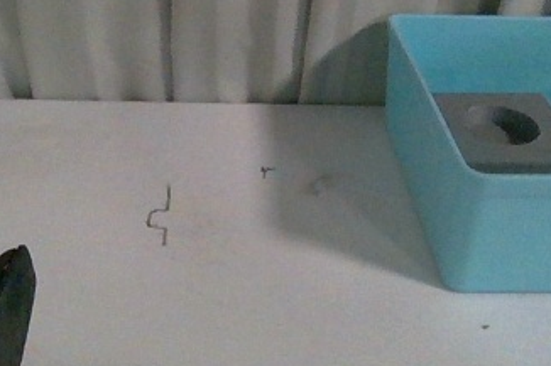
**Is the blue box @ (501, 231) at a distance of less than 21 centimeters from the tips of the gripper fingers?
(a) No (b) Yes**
a

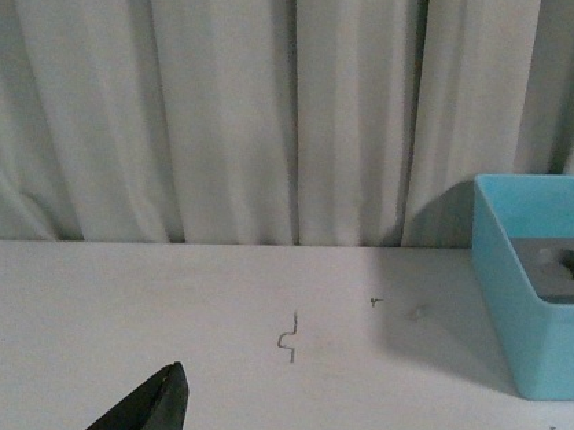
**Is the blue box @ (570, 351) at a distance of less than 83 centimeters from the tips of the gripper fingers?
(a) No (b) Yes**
b

